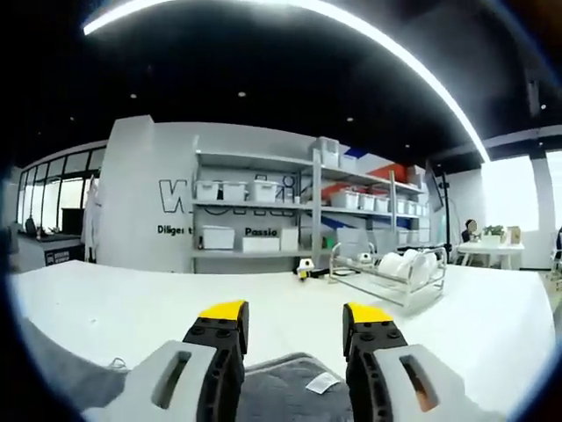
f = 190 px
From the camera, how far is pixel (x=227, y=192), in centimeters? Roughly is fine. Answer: Roughly 206 centimeters.
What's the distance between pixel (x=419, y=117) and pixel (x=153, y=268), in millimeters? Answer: Around 4655 millimeters.
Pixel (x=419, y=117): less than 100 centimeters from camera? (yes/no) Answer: No.
